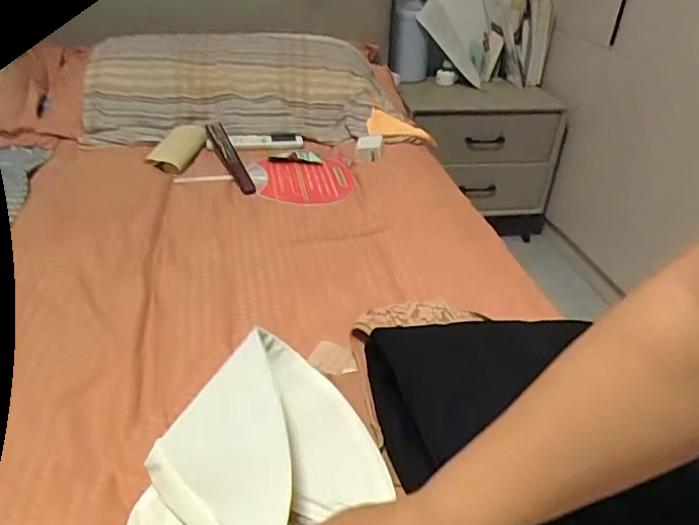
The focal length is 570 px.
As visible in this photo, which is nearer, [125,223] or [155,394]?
[155,394]

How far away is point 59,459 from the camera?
0.513 m

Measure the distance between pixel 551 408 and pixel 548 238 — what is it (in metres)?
1.821

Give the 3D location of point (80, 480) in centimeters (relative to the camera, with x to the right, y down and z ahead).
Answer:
(-23.6, 19.2, 50.0)

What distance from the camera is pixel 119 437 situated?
1.792ft

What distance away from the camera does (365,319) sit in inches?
24.67

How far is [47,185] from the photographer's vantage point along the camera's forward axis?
0.977 metres

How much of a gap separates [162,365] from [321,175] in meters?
0.552

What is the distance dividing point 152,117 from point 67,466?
93.0 centimetres

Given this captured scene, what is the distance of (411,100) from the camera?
5.727ft

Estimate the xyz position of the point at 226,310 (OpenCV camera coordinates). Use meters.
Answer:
(-0.154, 0.060, 0.712)

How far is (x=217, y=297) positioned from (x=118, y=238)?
0.217 meters

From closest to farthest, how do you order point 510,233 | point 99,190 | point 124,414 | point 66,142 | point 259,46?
point 124,414 → point 99,190 → point 66,142 → point 259,46 → point 510,233

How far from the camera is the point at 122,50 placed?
140.0 cm

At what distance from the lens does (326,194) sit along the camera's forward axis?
1083 millimetres

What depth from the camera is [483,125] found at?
1.751m

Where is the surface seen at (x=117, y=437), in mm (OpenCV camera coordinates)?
(-223, 168, 547)

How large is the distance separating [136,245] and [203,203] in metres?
0.155

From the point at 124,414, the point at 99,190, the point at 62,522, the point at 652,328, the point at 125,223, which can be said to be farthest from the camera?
the point at 99,190

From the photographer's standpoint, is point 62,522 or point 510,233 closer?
point 62,522

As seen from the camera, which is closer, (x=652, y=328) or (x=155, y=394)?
(x=652, y=328)

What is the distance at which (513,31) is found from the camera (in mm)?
1942

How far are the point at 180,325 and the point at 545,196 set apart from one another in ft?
5.022
